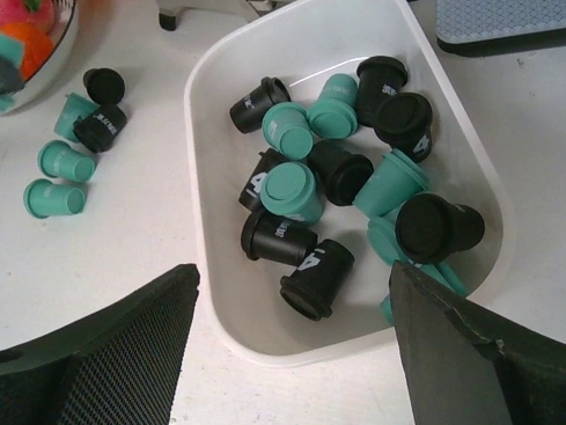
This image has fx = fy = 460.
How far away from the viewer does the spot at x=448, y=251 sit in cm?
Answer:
22.2
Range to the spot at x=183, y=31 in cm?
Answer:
46.9
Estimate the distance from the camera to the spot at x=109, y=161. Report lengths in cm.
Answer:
42.5
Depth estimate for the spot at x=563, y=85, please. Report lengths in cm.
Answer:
28.9
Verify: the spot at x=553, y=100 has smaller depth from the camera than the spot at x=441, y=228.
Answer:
no
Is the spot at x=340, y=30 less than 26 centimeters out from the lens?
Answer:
no
